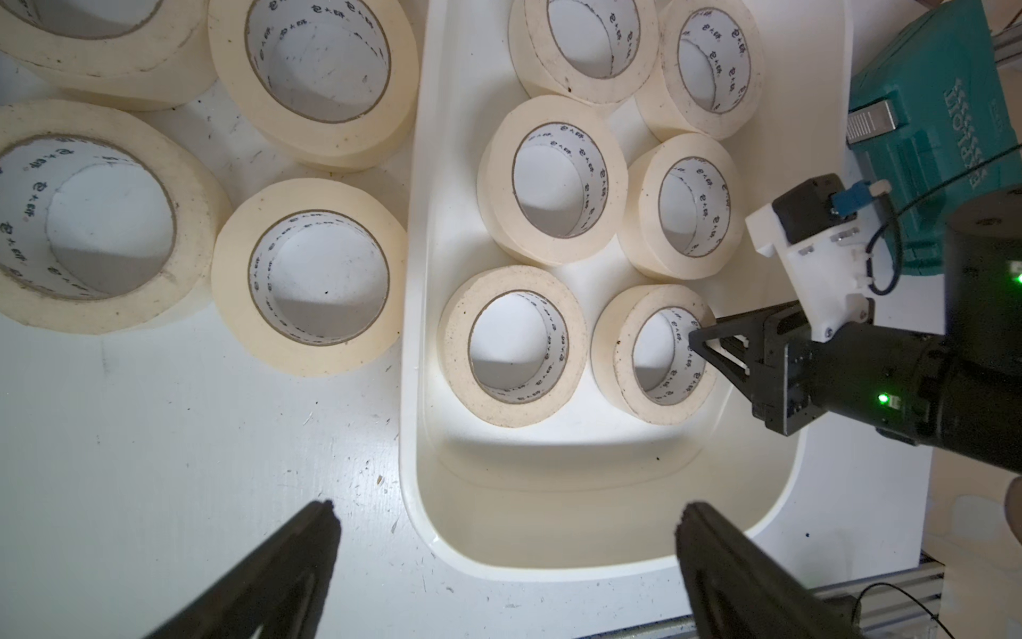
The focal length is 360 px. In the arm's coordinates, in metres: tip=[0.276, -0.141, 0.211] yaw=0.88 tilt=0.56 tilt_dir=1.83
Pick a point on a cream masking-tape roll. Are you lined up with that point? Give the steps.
Cream masking-tape roll: at (551, 182)
Spot straight below the gripper: (424, 382)
Gap right in the picture ~ 0.108 m
Gap up in the picture ~ 0.154 m
Picture right, in the arm's axes = (cos(yaw), sin(yaw)) = (cos(0.88), sin(0.88)) = (0.637, 0.771)
Picture up, in the arm's axes = (-sin(yaw), cos(yaw)) = (-0.771, 0.637)
Move = gap right * picture right + gap up * picture up = 0.108 * (0.637, 0.771) + 0.154 * (-0.771, 0.637) = (-0.050, 0.181) m
Target = tip + move = (0.276, -0.141) + (-0.050, 0.181) = (0.226, 0.040) m
Length of the move = sqrt((-0.050)**2 + 0.181**2) = 0.188 m
Lined up (within 0.02 m)? 0.188 >= 0.02, so no
